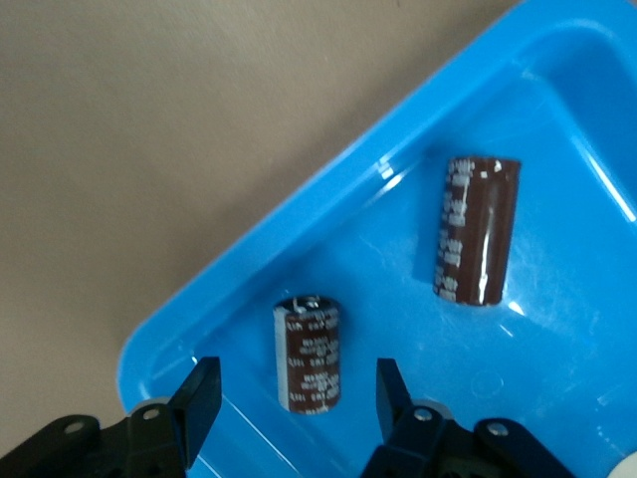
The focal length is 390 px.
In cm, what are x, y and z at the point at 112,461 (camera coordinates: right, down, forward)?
(-5.6, 5.9, 10.3)

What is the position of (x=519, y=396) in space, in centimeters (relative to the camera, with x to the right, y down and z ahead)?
(10.3, 8.0, 19.9)

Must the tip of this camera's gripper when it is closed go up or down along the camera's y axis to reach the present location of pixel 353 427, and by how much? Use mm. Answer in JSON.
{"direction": "down", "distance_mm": 34}

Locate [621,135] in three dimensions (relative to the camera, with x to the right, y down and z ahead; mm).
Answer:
(130, -47, 166)

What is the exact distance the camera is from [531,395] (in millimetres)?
199

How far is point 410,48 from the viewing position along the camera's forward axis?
0.564 ft

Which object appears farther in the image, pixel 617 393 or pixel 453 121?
pixel 617 393

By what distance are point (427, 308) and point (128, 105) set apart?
0.17 metres

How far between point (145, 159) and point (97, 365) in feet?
0.36

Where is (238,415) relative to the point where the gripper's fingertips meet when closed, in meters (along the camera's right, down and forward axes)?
(-0.032, 0.026, 0.032)

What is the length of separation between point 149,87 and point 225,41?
0.04m

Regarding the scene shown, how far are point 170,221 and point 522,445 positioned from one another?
16.3 cm

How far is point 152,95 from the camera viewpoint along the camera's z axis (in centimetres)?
17.5

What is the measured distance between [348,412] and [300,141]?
0.455 feet

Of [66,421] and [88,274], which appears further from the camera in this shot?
[88,274]

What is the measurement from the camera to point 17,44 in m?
0.17

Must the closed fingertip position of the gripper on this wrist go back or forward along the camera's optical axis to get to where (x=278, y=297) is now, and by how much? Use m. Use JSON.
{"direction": "forward", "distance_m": 0.024}

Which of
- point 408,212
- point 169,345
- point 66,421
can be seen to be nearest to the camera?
point 66,421

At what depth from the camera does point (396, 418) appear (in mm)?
118

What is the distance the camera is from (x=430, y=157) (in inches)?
7.01

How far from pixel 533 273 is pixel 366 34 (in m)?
0.14

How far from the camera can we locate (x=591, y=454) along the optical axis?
205 millimetres

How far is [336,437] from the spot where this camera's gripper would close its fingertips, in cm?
5.8

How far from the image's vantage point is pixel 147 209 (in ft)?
0.60

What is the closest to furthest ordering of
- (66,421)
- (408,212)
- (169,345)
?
1. (66,421)
2. (169,345)
3. (408,212)

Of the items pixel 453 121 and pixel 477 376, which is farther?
pixel 477 376

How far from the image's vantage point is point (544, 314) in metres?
0.19
